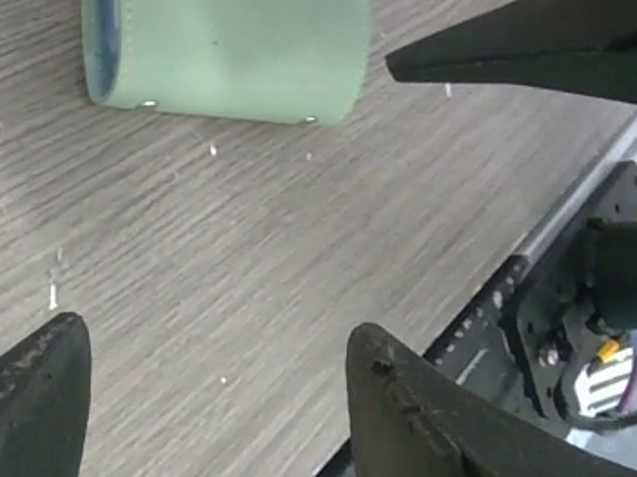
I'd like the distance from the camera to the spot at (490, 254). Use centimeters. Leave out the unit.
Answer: 40.8
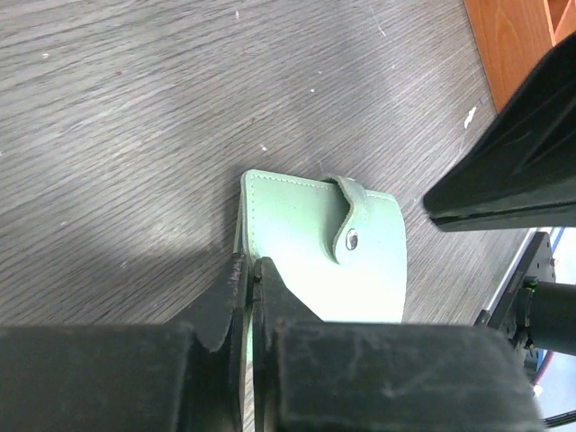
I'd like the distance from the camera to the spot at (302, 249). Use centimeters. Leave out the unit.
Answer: 16.2
